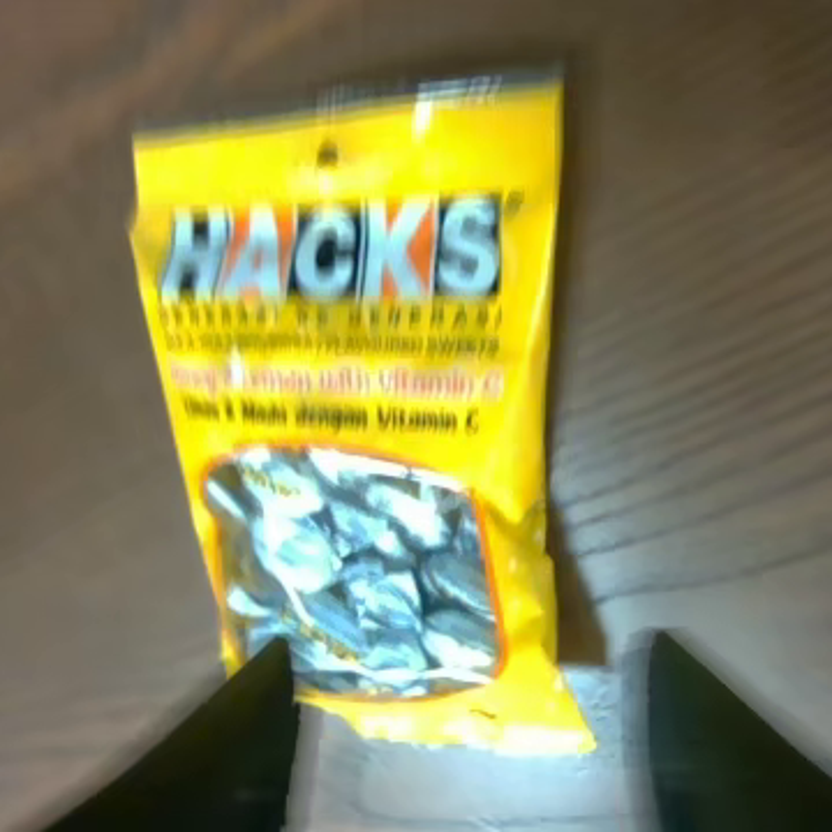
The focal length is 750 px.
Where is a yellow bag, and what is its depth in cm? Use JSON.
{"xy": [345, 220], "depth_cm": 17.2}
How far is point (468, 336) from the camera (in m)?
0.164
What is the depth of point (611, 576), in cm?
19.8
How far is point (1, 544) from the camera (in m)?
0.252
